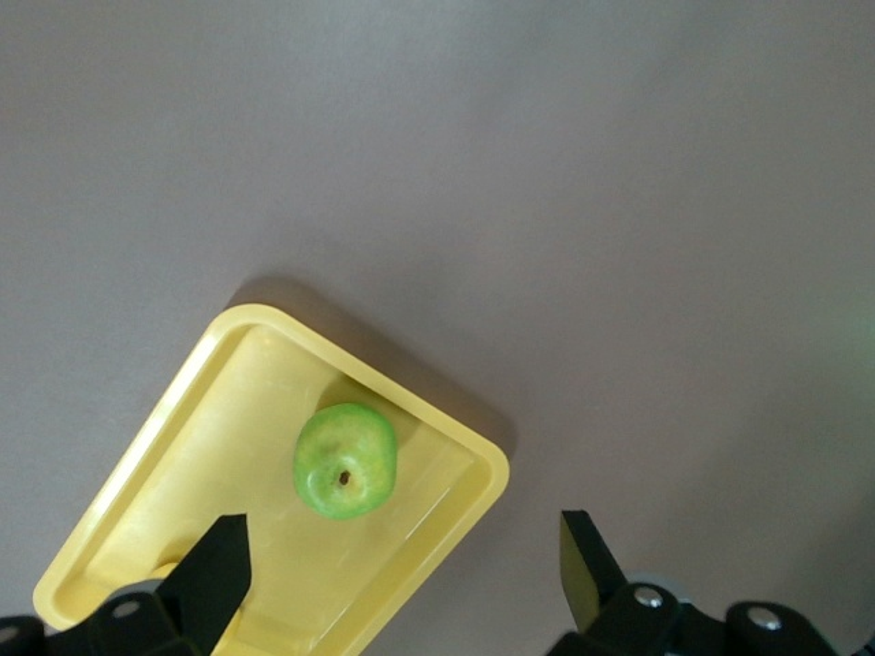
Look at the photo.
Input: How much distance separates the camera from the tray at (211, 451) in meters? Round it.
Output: About 0.42 m.
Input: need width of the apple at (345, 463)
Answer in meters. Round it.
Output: About 0.07 m.
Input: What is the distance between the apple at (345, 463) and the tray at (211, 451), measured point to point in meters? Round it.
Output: About 0.13 m.
